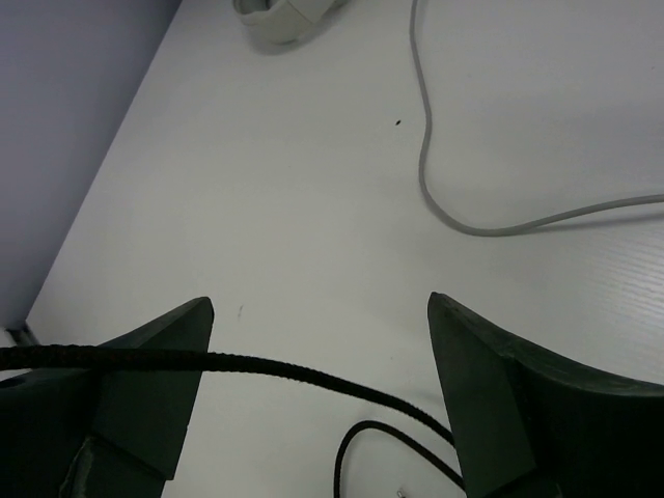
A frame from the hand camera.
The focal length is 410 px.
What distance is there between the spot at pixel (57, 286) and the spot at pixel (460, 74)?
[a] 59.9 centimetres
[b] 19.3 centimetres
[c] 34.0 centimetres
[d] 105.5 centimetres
[a]
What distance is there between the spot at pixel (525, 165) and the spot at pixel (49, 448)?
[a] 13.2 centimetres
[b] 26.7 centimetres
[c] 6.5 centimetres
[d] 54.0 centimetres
[b]
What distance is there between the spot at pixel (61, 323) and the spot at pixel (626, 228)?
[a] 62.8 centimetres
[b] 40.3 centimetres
[a]
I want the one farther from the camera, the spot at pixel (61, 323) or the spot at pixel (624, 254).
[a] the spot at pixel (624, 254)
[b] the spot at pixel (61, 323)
[b]
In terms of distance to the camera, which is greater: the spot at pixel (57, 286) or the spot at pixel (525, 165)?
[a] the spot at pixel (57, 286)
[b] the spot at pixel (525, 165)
[a]
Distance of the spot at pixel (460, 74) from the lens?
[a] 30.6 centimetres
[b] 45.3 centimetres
[a]
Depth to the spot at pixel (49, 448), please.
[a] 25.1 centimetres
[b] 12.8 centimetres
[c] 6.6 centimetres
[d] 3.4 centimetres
[c]
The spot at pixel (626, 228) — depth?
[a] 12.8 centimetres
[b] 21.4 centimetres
[b]
